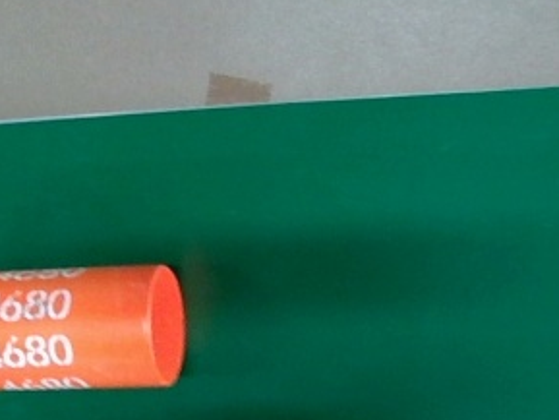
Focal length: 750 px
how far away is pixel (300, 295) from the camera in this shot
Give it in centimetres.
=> The camera is separated from pixel (300, 295) by 29.3 centimetres.
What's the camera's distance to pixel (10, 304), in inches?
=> From the lens, pixel (10, 304) is about 10.4 inches away.
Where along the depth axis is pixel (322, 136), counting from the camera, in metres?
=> Pixel (322, 136) lies at roughly 0.283 metres from the camera.
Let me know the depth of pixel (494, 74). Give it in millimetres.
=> Pixel (494, 74) has a depth from the camera of 341 millimetres.
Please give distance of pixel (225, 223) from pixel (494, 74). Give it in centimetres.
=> The straight-line distance between pixel (225, 223) and pixel (494, 74) is 14.3 centimetres.
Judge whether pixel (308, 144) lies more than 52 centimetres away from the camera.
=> no
